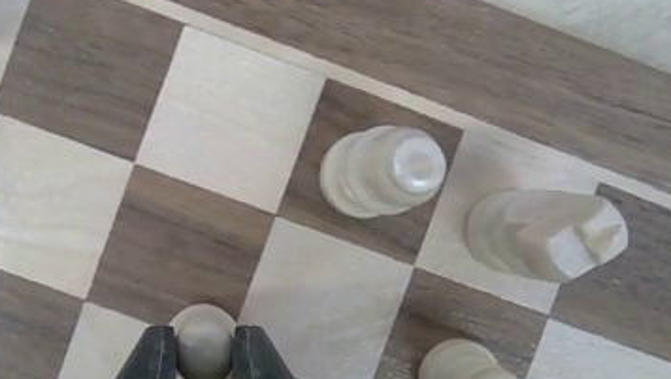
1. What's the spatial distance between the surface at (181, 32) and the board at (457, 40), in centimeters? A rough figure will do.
~6 cm.
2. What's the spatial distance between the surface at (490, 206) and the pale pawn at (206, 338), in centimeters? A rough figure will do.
~6 cm.
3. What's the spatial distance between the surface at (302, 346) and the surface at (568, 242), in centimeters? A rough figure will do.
~6 cm.
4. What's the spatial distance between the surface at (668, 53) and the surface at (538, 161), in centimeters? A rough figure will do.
~6 cm.
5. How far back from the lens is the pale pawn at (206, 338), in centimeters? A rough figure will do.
~14 cm.
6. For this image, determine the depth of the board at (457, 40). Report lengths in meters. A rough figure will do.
~0.18 m.
